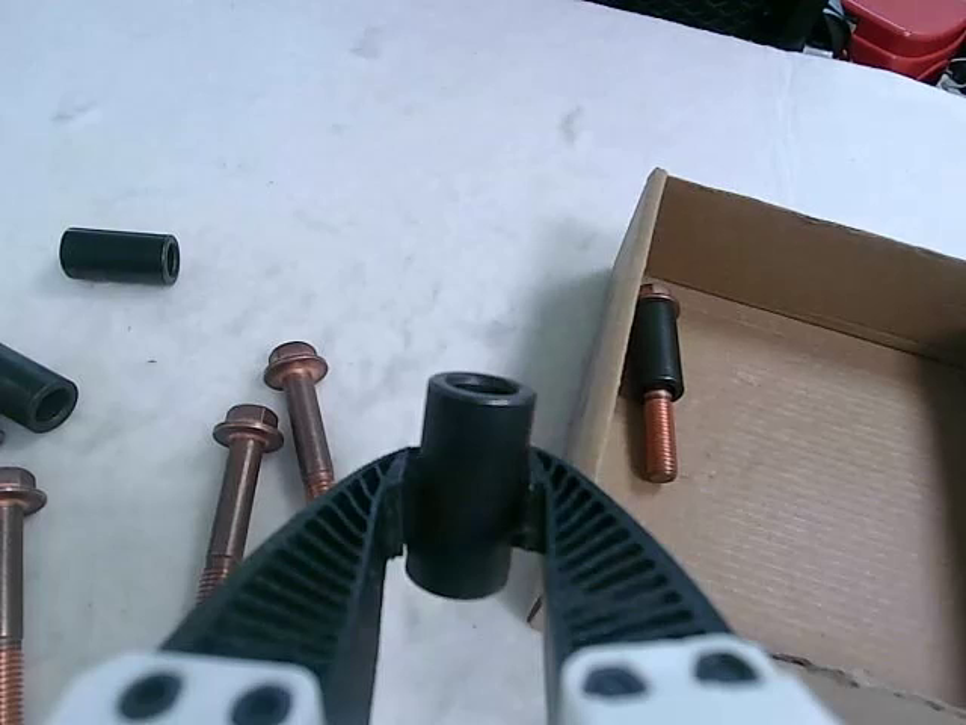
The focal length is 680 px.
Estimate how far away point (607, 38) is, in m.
0.389
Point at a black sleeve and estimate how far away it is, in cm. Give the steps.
Pixel: (474, 438)
Endpoints: (467, 600), (469, 372)
Size in the image = sqrt((469 - 467)**2 + (600 - 372)**2) = 228 px
True size ~ 4.2 cm
Distance from the camera = focal length * true size / size in the image = 680 * 4.2 / 228 = 12.5 cm
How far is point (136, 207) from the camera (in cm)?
27.0
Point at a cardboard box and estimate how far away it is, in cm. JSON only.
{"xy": [785, 286], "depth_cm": 26.0}
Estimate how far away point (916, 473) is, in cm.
24.8
